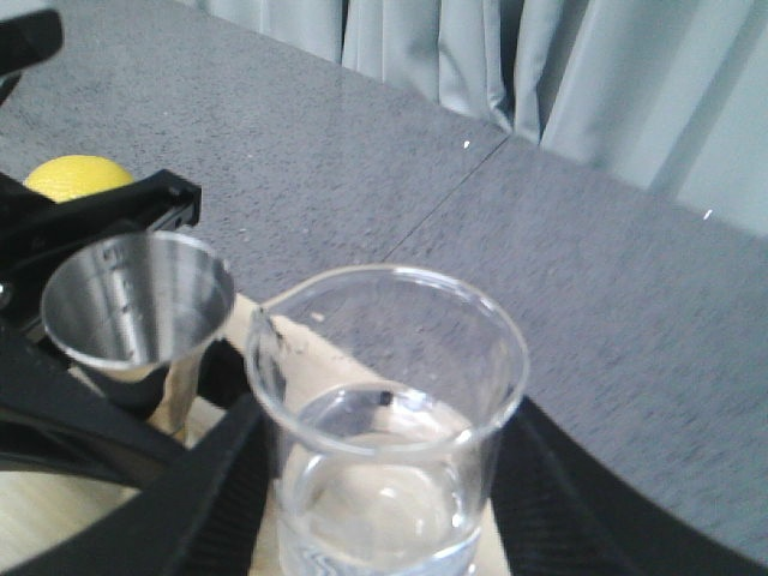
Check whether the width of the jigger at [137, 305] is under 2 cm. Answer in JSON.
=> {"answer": false}
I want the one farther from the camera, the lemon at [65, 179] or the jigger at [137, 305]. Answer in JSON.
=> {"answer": "lemon"}
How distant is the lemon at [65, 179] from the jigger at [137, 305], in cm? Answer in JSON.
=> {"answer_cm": 17}
